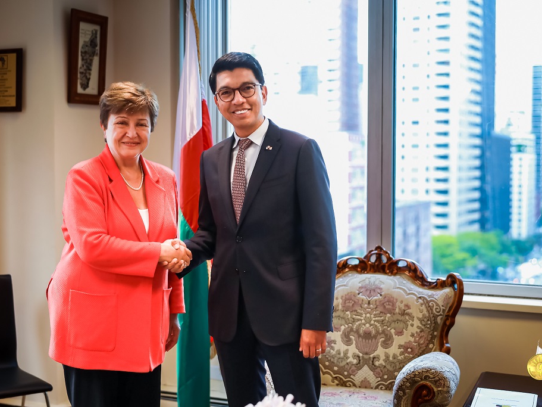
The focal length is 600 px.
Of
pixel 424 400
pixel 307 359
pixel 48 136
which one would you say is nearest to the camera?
pixel 307 359

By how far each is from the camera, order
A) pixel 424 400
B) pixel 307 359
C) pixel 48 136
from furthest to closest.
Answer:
1. pixel 48 136
2. pixel 424 400
3. pixel 307 359

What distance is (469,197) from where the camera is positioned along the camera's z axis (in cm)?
310

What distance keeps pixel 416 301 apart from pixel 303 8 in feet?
5.71

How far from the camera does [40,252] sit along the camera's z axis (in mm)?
3374

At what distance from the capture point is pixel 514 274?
9.94ft

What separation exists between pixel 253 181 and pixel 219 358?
2.02ft

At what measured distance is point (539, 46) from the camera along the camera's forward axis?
2914mm

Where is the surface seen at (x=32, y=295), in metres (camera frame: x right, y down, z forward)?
(-1.36, 0.52, 3.43)

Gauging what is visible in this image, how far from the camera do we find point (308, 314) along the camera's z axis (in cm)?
188

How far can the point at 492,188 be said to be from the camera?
3050mm

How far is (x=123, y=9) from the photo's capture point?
3.64 meters

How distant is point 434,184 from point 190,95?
1369 mm

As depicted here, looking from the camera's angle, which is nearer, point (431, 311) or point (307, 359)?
point (307, 359)

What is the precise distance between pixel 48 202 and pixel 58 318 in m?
1.47

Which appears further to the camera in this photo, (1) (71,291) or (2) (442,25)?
(2) (442,25)

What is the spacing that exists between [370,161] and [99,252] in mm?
1741

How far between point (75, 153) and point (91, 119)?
248 millimetres

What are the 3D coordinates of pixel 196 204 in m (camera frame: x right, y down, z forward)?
(-0.37, 0.00, 3.01)

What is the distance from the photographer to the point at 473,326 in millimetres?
2978

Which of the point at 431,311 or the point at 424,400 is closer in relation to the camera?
the point at 424,400

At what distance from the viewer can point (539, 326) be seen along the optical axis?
284cm

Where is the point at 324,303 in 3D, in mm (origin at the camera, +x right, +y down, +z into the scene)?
(169, 313, 1884)
